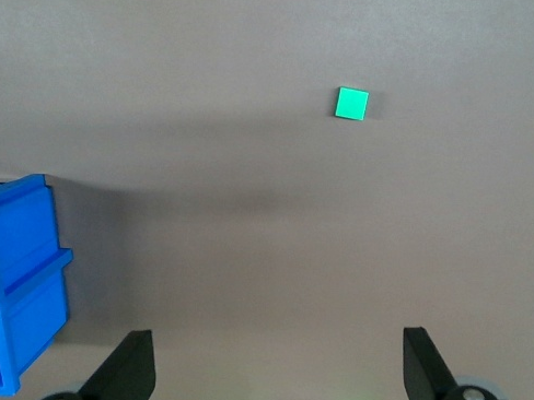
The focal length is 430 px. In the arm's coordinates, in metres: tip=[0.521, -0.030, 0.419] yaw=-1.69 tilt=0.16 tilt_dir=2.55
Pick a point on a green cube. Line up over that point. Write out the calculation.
Green cube: at (352, 104)
Spot straight below the gripper: (317, 146)
Offset right in the image ≈ 0.044 m
Offset up in the image ≈ 0.058 m
Image right, in the arm's axes = (cos(yaw), sin(yaw)) = (cos(-1.69), sin(-1.69)) = (-0.119, -0.993)
Image up, in the arm's axes = (-sin(yaw), cos(yaw)) = (0.993, -0.119)
Move = offset right · image right + offset up · image up = 0.044 · (-0.119, -0.993) + 0.058 · (0.993, -0.119) = (0.052, -0.051) m
Goal = tip + move = (0.521, -0.030) + (0.052, -0.051) = (0.573, -0.081) m
Distance to move = √(0.052² + (-0.051)²) = 0.073 m
Already lined up (within 0.02 m)? 0.073 ≥ 0.02, so no
